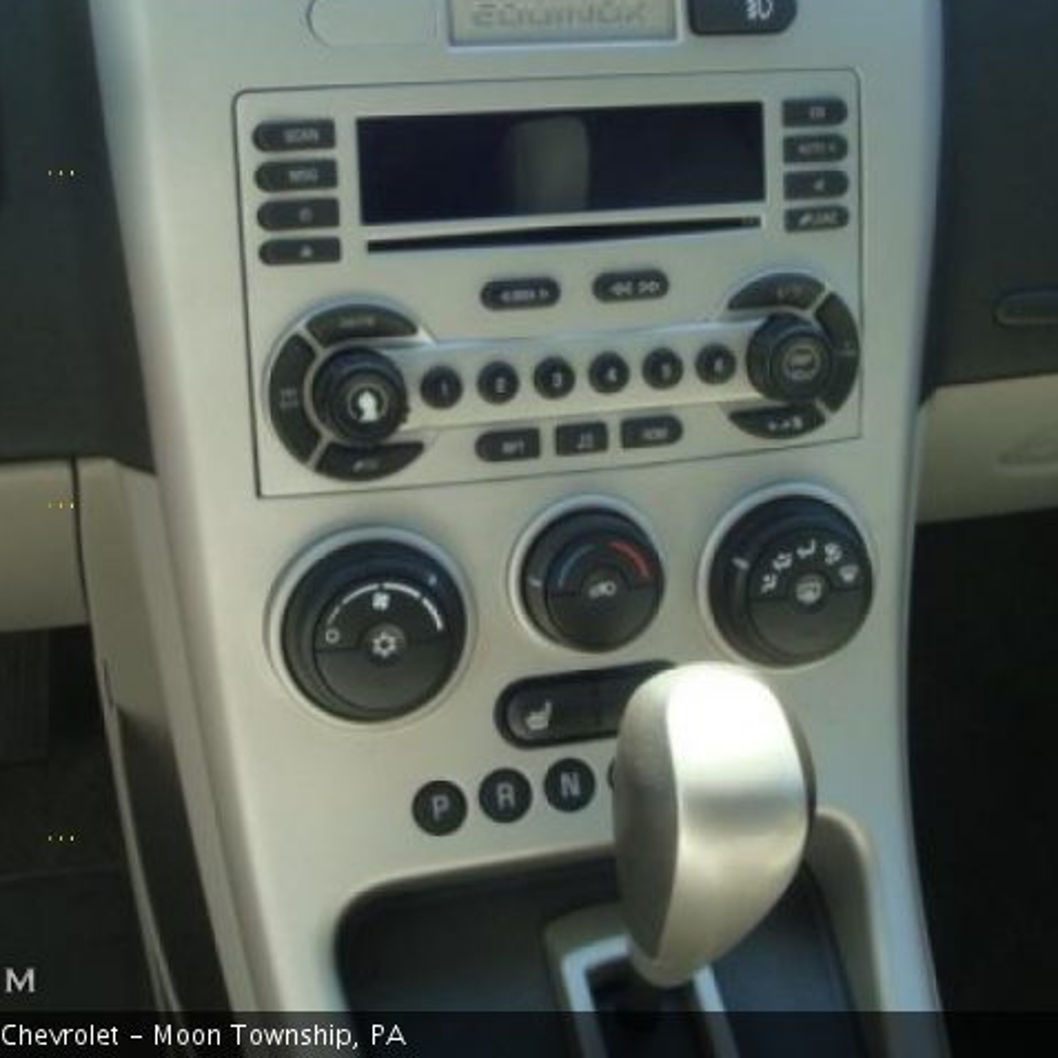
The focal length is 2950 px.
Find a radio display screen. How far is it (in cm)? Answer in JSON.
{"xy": [557, 160], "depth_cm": 93.2}
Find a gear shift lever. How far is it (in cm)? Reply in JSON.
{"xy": [706, 815], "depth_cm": 82.2}
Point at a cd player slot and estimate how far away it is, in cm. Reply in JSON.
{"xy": [566, 231], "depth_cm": 93.8}
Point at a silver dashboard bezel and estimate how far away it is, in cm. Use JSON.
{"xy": [482, 522], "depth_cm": 93.9}
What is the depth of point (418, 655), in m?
0.925
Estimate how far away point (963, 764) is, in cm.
137.9
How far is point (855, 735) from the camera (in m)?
0.988
